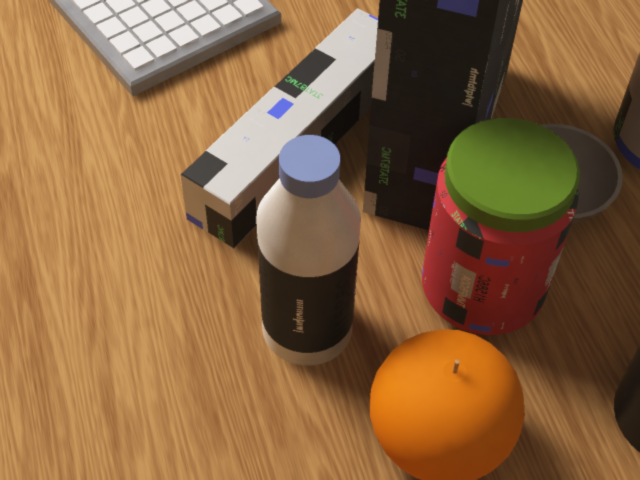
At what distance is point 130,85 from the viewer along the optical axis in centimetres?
74.6

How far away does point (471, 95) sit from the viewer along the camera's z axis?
1.915ft

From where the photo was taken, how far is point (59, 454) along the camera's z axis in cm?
59.5

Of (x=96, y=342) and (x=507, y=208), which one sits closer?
(x=507, y=208)

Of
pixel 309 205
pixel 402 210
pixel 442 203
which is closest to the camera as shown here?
pixel 309 205

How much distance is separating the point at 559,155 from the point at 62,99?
0.365m

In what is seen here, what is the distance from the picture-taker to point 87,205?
0.699 metres

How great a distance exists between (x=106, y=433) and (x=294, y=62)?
0.315 m

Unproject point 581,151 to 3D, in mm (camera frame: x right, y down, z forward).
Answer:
(176, -60, 715)

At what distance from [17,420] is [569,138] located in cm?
39.7

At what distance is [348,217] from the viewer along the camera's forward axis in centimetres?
54.4

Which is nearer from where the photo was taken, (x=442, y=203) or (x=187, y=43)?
(x=442, y=203)

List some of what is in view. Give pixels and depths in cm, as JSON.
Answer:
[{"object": "jar", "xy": [499, 224], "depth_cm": 55.6}]

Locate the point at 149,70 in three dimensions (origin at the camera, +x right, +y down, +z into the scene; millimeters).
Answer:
(-121, -120, 753)

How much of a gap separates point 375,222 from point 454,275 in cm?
10.3

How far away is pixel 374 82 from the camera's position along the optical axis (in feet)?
1.970

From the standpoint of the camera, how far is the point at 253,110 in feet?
2.252

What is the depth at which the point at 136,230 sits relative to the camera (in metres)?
0.687
